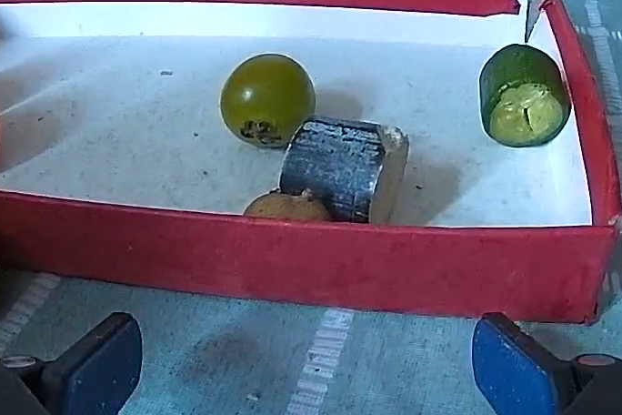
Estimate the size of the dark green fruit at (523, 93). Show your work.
Physical size ≈ 3.8 cm
Edges: (519, 44), (529, 145)
Size in pixels = sqrt((529 - 519)^2 + (145 - 44)^2) = 101 px
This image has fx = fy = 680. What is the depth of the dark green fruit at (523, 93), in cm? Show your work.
Depth = focal length * physical size / size in pixels = 680 * 3.8 / 101 = 25.6 cm
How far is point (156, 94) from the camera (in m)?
0.293
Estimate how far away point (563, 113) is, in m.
0.237
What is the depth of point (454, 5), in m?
0.321
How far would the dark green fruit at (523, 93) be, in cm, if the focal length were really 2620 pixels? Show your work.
Depth = focal length * physical size / size in pixels = 2620 * 3.8 / 101 = 98.6 cm
